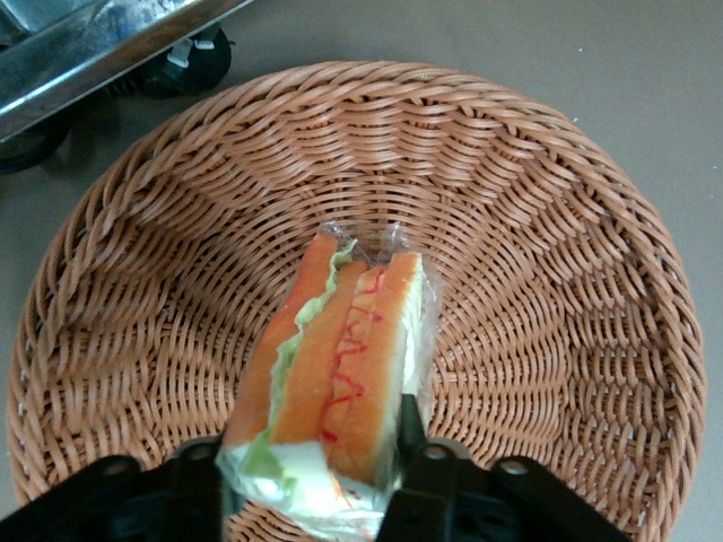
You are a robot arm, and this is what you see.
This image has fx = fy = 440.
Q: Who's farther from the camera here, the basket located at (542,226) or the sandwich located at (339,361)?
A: The basket is farther.
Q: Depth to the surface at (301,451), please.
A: Close to 4.1 in.
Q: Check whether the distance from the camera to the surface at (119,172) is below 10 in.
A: yes
